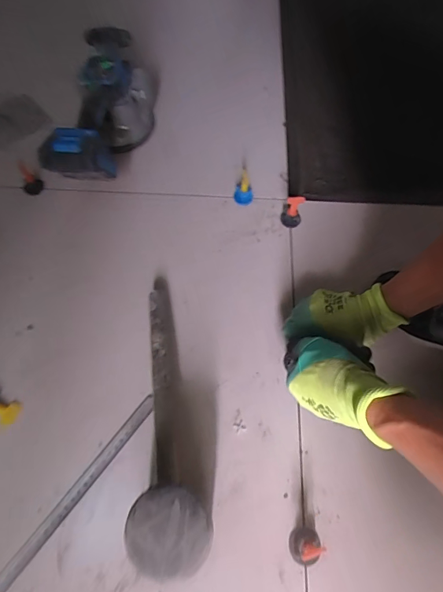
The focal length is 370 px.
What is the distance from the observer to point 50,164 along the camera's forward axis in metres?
0.480

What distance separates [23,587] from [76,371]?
0.751 feet

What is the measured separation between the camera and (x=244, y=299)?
0.547m

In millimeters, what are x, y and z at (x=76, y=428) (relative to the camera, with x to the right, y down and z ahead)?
(-179, 164, 460)

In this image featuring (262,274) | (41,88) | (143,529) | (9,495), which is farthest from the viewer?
(41,88)

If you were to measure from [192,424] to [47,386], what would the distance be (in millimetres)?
194

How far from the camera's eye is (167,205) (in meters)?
0.593

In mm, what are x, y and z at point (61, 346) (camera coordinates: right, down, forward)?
(-217, 68, 504)

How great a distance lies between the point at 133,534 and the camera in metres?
0.306

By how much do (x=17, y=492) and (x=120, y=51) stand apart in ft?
2.132

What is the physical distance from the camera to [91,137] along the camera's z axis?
19.06 inches

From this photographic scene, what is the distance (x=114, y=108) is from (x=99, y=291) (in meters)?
0.298

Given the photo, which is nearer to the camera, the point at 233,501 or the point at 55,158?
the point at 233,501

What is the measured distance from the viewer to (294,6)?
3.027 feet

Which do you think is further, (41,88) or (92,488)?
(41,88)

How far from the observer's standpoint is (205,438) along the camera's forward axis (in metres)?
0.449

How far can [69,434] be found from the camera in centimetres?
45.6

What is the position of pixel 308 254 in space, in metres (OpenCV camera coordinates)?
(0.135, -0.065, 0.579)

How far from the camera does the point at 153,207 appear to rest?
0.594 m

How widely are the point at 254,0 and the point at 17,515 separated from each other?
1330 millimetres

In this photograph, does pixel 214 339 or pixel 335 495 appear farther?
pixel 214 339

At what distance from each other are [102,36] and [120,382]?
0.515 meters

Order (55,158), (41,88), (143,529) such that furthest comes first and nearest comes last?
(41,88), (55,158), (143,529)
